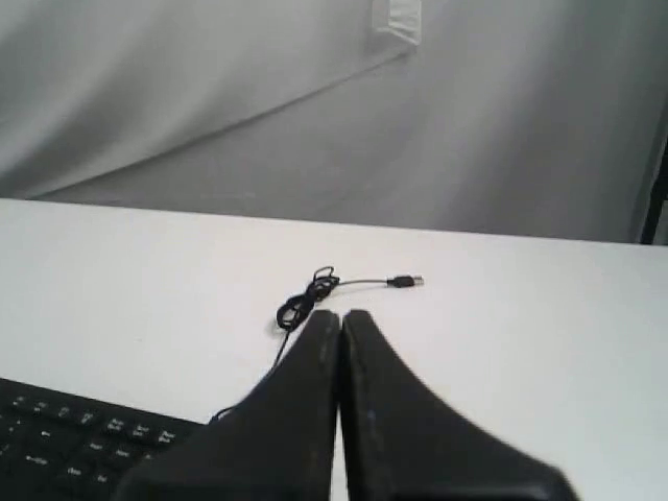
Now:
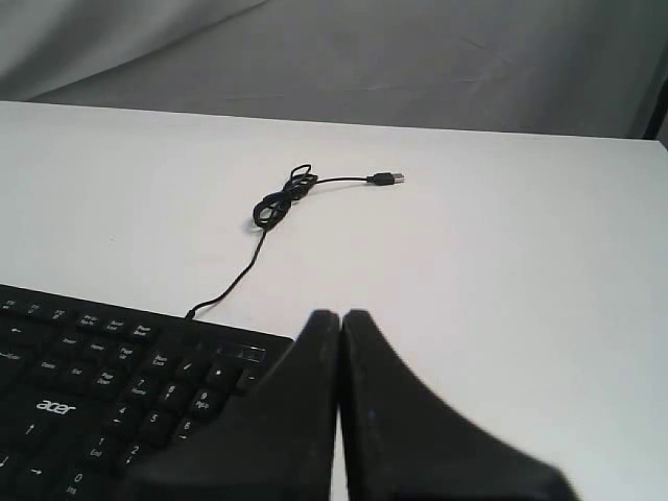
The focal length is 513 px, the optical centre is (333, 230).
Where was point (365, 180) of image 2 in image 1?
[386, 282]
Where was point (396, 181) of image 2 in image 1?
[415, 283]
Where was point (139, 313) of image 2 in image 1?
[164, 418]
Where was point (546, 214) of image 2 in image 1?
[566, 320]
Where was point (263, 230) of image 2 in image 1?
[286, 331]
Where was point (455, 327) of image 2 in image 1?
hidden
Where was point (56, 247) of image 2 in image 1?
[87, 348]
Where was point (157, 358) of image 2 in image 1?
hidden
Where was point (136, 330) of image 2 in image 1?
[161, 436]
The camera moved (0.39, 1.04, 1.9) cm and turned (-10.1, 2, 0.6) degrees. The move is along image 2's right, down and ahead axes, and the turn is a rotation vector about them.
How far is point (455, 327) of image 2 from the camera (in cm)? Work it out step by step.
Same point in image 1: hidden, so can't triangulate
Depth ≈ 36.9 cm
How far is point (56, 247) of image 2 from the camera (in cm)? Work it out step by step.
Same point in image 1: (87, 348)
Lens distortion: small
Corrected for the turn = (87, 348) rotated by (10.1, -2, -0.6) degrees = (72, 259)
Shift in x = 72 - 56 = 16 px
Pixels from centre = 72 - 333 = -261 px
Depth = (focal length · move right - pixels from centre · move ahead) / shift = (513 · 0.39 - (-261) · 1.9) / 16 = (200.07 - (-495.9)) / 16 = 695.97 / 16 = 43.5 cm
